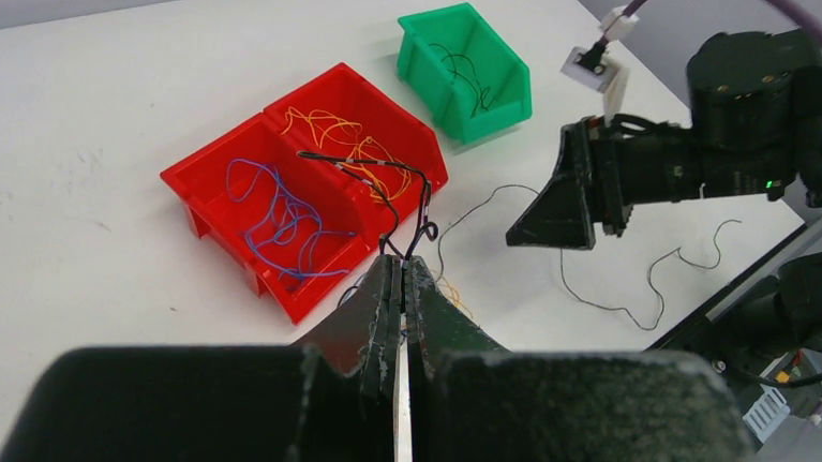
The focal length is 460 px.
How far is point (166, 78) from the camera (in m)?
0.580
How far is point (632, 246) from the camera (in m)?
0.588
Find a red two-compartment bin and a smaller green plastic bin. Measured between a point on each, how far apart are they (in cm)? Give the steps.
Red two-compartment bin: pixel (243, 183), depth ≈ 50.1 cm
Smaller green plastic bin: pixel (483, 92), depth ≈ 66.3 cm
Gap across the image ≈ 32.1 cm
Depth gap = 66.3 - 50.1 = 16.2 cm
Total distance = sqrt(gap across the image^2 + depth gap^2) = sqrt(32.1^2 + 16.2^2) = 36.0 cm
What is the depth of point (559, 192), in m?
0.379
